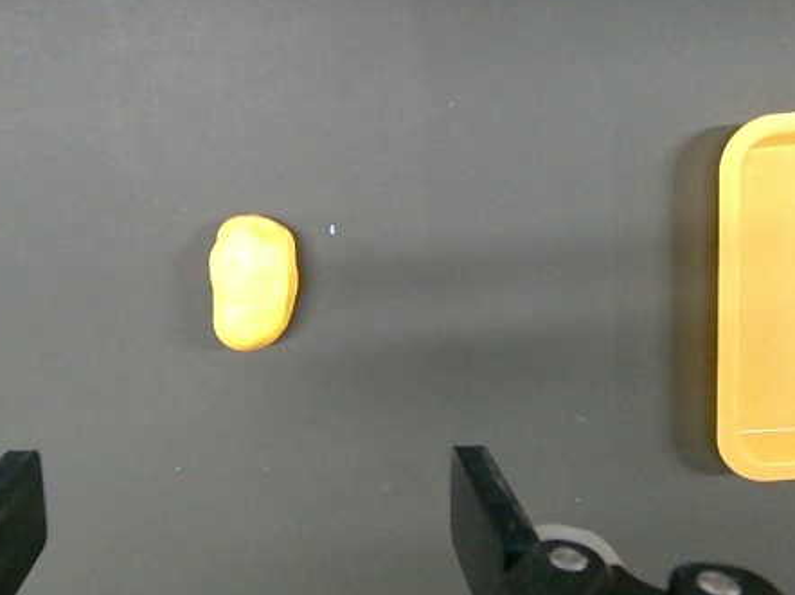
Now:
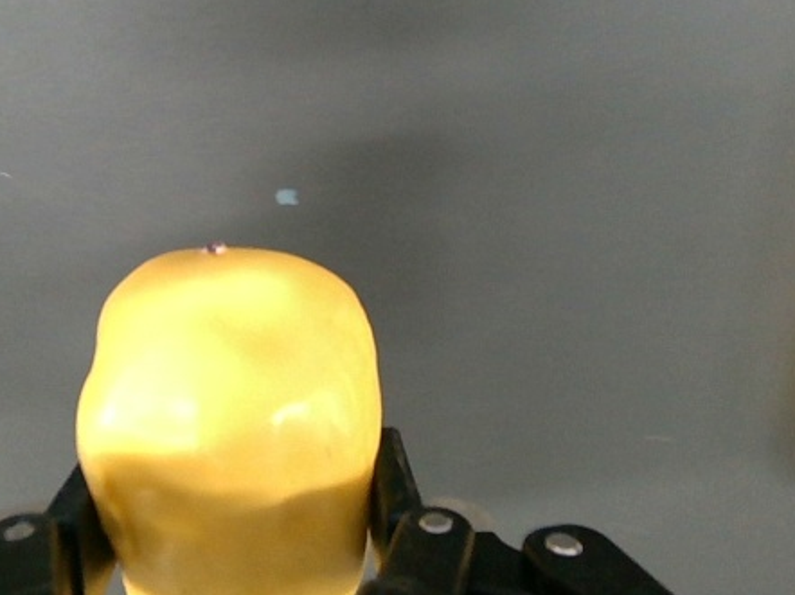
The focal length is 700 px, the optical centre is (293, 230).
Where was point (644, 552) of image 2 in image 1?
[586, 519]
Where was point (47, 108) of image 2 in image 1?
[215, 177]
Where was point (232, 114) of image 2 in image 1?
[307, 184]
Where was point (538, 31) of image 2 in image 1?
[468, 146]
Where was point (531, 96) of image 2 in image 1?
[467, 180]
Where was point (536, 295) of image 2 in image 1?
[482, 302]
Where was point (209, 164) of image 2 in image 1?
[294, 210]
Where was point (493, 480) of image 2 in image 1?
[467, 440]
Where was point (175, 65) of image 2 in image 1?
[280, 157]
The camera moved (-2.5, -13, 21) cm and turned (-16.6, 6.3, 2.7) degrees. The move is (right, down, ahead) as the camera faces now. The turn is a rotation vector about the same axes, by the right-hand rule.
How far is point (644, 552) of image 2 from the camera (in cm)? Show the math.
Match in image 1: (586, 519)
Lens distortion: small
Corrected for the turn = (586, 519) rotated by (16.6, -6.3, -2.7) degrees = (490, 285)
Disparity in y = 285 - 552 = -267 px
Pixels from centre = 285 - 230 = 55 px
Depth = (focal length * move down - pixels from centre * move ahead) / disparity = (700 * (-13) - 55 * 21) / (-267) = (-9100 - 1155) / (-267) = -10255 / (-267) = 38.4 cm
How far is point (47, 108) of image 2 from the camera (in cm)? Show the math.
Match in image 1: (215, 177)
Lens distortion: small
Corrected for the turn = (215, 177) rotated by (16.6, -6.3, -2.7) degrees = (119, -35)
Disparity in y = -35 - 108 = -143 px
Pixels from centre = -35 - 230 = -265 px
Depth = (focal length * move down - pixels from centre * move ahead) / disparity = (700 * (-13) - (-265) * 21) / (-143) = (-9100 - (-5565)) / (-143) = -3535 / (-143) = 24.7 cm
